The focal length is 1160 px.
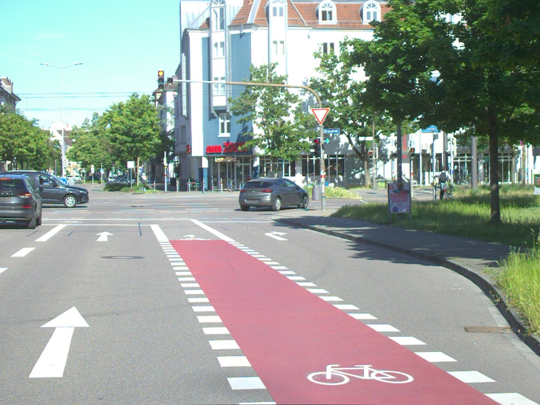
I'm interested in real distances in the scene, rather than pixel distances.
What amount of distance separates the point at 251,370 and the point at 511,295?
5.80 m

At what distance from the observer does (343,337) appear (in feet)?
37.9

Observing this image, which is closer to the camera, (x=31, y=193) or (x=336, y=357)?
(x=336, y=357)

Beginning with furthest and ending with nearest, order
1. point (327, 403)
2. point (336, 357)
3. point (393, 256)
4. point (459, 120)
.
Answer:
1. point (459, 120)
2. point (393, 256)
3. point (336, 357)
4. point (327, 403)

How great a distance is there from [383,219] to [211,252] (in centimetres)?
1275

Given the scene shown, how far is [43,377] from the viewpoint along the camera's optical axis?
9.21 m

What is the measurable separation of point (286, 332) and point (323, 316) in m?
1.53

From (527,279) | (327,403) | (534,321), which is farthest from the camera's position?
(527,279)

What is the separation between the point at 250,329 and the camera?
12203mm

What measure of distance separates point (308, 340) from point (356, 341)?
484 millimetres

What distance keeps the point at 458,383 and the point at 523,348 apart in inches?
85.9

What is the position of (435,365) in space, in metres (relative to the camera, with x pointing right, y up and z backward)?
(1.41, -1.37, -9.83)

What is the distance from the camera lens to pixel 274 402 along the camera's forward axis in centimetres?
817

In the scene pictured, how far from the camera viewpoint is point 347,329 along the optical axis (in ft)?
40.0

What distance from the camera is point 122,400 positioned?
8.36m

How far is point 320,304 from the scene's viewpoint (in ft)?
48.2

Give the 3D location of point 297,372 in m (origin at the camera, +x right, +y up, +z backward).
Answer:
(0.23, -1.38, -9.48)

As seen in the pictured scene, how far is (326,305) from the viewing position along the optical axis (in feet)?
47.8

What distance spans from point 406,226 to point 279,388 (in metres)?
24.7

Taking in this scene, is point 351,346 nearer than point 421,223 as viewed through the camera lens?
Yes

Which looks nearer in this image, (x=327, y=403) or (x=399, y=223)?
(x=327, y=403)

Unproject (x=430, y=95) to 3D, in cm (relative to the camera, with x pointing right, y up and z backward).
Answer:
(451, 298, -3243)

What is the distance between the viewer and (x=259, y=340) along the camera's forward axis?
1144 centimetres
